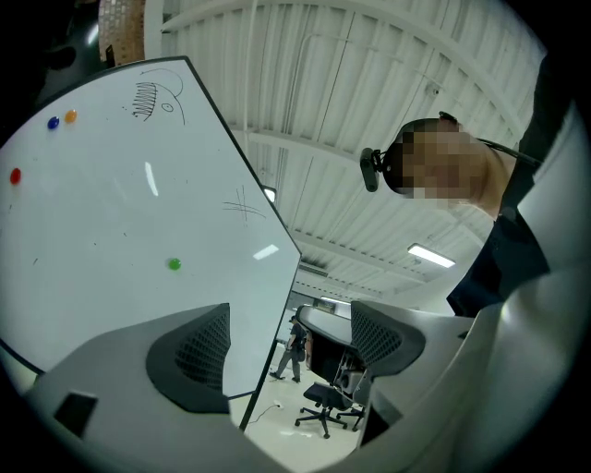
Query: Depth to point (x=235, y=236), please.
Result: 0.48m
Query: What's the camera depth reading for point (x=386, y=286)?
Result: 3.64m
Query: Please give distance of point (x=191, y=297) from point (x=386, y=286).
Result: 4.72m
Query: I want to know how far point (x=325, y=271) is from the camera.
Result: 3.77m
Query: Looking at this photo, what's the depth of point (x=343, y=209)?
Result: 2.08m
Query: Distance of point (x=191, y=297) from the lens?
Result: 0.32m
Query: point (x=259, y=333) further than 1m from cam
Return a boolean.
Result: false
